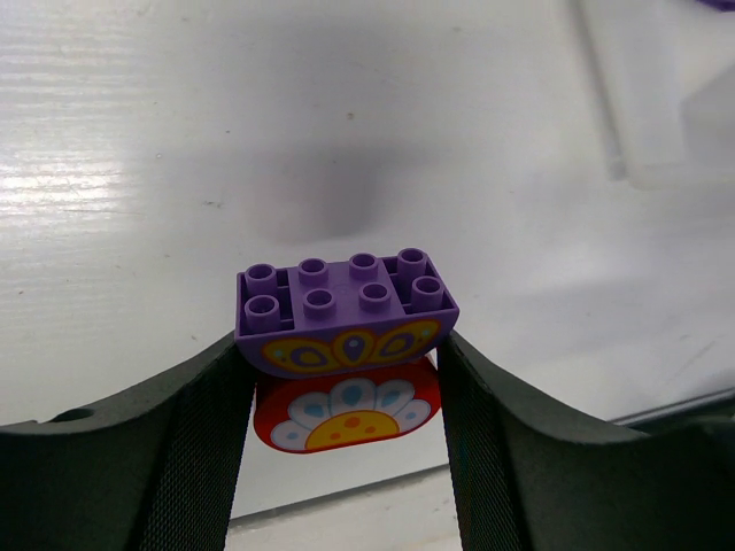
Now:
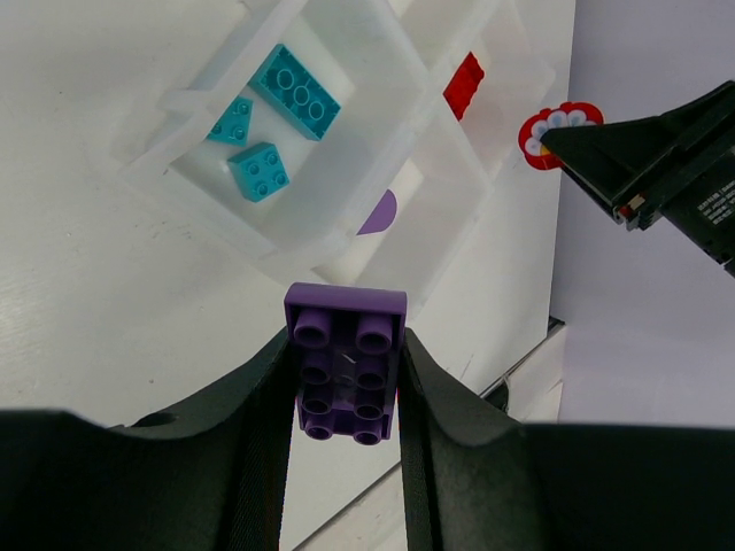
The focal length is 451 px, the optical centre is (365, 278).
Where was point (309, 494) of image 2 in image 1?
hidden
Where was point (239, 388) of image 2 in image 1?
on the gripper
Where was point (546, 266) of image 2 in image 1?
out of view
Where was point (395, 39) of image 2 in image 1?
out of view
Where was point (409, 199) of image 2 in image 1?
out of view
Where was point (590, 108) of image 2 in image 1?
out of view
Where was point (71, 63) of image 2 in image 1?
out of view
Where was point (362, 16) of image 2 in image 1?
out of view
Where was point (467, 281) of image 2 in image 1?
out of view
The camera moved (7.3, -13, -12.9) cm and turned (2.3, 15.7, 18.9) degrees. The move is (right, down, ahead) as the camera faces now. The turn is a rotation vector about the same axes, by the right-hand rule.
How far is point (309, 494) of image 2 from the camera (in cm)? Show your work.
Match in image 1: hidden, so can't triangulate
Estimated depth ~ 48.8 cm
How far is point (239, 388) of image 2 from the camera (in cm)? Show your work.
Match in image 1: it moves with the camera, so can't triangulate
Estimated depth ~ 9.1 cm
